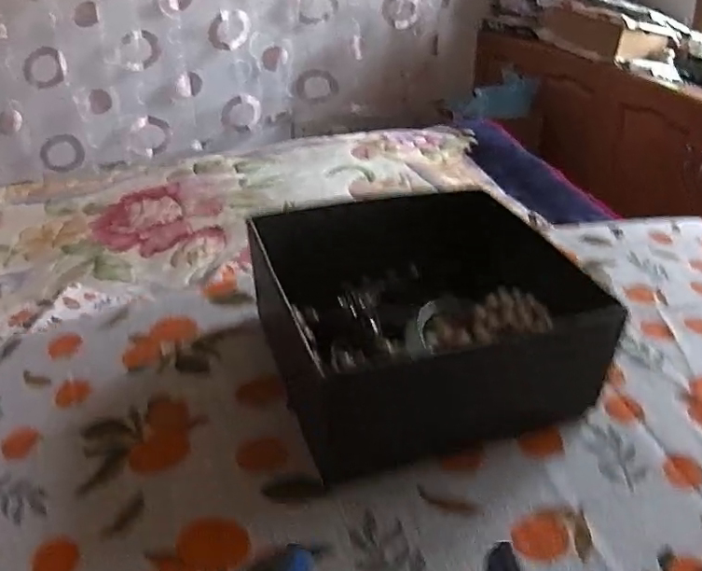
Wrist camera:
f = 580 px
The spot at pixel (351, 439) — depth? Roughly is fine.

approximately 0.2 meters

If I'm looking through this camera, how far away is the spot at pixel (449, 528)? Roughly is fine.

approximately 0.2 meters

Which is the more distant of the spot at pixel (475, 258) and the spot at pixel (474, 142)?

the spot at pixel (474, 142)

Please compute the straight-line distance between the spot at pixel (475, 258) and the spot at pixel (582, 23). Roughly is fine.

approximately 1.7 meters

